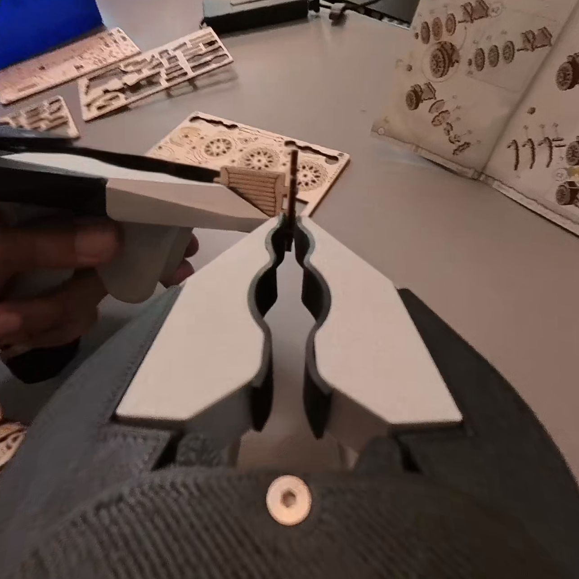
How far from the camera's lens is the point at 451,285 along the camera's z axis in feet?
0.719

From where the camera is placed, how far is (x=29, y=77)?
0.407m

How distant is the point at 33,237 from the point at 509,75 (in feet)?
0.899

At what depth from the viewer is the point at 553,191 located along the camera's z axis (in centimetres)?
22.5

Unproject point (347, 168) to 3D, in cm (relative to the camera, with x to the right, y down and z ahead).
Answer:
(4.7, -9.9, 27.8)

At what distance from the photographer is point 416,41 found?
9.06 inches

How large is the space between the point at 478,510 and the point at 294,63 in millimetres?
418

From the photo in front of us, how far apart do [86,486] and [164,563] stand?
1.9 cm

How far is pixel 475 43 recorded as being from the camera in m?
0.213

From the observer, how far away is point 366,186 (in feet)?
0.876

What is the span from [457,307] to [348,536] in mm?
187

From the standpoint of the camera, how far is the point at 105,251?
144mm

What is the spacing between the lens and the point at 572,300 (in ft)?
0.676

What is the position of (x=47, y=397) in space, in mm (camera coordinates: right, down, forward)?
(-136, 59, 214)

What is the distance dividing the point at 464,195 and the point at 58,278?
0.255 meters

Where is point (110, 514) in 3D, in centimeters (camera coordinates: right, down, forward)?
(-2.4, 2.9, 5.2)

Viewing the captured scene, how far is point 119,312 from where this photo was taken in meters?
0.237

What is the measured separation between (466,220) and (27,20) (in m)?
0.555
